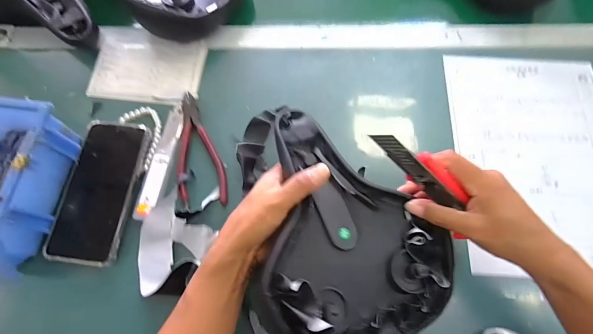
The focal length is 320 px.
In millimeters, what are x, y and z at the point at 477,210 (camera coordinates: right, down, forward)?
(153, 37, 267)

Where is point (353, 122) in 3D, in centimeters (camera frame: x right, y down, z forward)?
(7.5, -5.9, 41.5)

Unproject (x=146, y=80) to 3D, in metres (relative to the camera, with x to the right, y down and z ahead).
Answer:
(-0.209, -0.121, 0.441)

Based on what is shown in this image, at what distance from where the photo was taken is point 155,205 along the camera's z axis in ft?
1.19

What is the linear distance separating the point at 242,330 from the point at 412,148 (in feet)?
0.94

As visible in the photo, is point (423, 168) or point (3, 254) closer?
point (423, 168)

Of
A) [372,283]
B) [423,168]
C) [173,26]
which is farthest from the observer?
[173,26]

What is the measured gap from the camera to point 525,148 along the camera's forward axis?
40.3cm

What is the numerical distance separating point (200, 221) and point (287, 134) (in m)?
0.14

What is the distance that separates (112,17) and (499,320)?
2.444ft

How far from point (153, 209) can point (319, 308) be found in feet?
0.71

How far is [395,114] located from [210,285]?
30.3 cm

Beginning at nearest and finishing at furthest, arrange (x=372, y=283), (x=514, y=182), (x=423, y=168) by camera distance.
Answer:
1. (x=423, y=168)
2. (x=372, y=283)
3. (x=514, y=182)

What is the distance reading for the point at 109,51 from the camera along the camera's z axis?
470mm

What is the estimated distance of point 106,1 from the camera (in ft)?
1.75

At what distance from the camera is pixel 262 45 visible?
46.6 cm

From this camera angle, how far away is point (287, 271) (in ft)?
0.95

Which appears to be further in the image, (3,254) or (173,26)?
(173,26)

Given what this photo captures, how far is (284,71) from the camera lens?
0.45 meters

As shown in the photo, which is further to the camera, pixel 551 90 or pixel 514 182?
pixel 551 90

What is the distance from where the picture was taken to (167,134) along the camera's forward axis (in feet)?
1.32

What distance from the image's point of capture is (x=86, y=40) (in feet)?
1.43

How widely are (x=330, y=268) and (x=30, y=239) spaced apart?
1.046 ft
